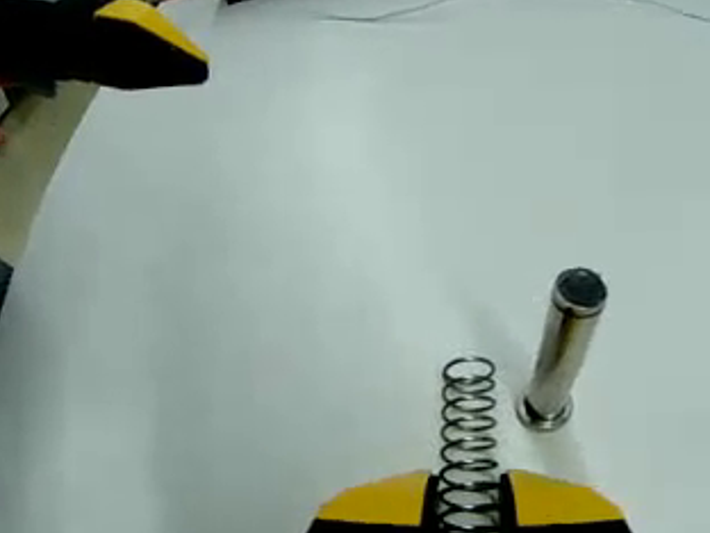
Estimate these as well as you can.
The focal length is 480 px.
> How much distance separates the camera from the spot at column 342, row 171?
8.9 inches
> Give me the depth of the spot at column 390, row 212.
7.9 inches
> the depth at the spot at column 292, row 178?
9.0 inches
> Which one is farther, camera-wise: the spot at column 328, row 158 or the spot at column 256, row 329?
the spot at column 328, row 158
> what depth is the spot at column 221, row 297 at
7.3 inches
